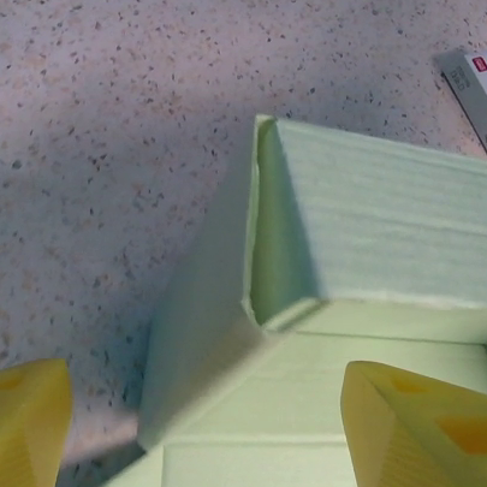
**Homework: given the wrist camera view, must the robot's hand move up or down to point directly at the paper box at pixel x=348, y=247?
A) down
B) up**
B) up

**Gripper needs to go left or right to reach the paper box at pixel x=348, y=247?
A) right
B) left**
A) right

